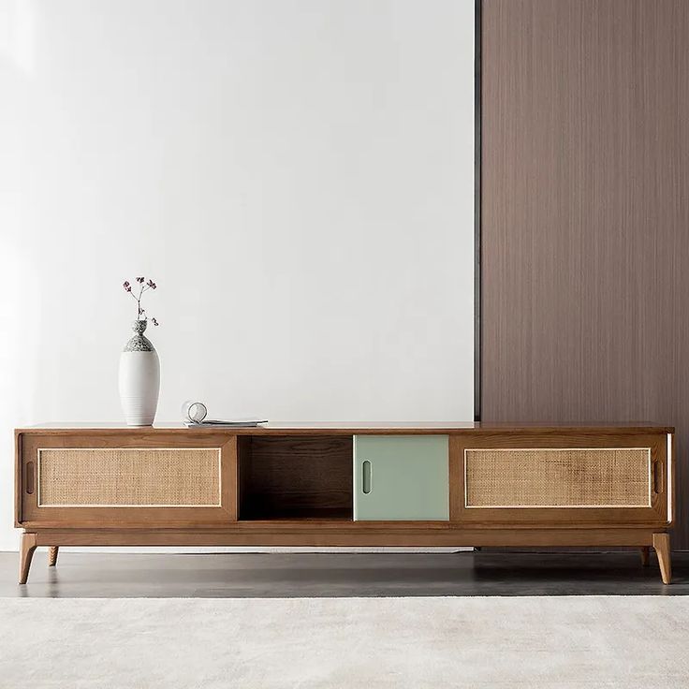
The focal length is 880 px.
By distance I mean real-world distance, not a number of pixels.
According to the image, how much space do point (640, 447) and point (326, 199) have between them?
1.51 metres

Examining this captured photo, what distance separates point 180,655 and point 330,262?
68.5 inches

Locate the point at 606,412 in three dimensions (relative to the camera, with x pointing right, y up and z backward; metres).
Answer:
(1.02, -0.26, -3.45)

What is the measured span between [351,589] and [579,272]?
5.00ft

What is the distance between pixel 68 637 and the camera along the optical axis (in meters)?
2.32

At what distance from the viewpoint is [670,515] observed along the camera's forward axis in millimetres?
2898

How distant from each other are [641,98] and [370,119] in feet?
3.51

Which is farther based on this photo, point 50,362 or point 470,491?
point 50,362

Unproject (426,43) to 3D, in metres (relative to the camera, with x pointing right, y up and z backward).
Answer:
(0.32, 1.19, -3.50)

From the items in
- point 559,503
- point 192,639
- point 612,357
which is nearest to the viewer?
point 192,639

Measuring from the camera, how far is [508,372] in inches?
137

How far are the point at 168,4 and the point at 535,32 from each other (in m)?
1.46

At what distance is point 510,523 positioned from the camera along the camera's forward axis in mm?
2908

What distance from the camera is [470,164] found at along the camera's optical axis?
3.50 meters

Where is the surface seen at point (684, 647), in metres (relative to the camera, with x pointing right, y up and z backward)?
(0.85, -0.76, -2.21)

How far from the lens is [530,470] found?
291 centimetres

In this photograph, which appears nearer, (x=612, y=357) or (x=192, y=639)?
(x=192, y=639)

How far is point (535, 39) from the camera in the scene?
3.50 metres

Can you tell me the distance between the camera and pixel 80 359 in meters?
3.50

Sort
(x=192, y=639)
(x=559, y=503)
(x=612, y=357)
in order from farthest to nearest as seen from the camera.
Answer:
1. (x=612, y=357)
2. (x=559, y=503)
3. (x=192, y=639)

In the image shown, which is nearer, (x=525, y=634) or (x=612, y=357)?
(x=525, y=634)

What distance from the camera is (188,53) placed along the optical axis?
3508 mm

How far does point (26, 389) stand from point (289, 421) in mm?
1053
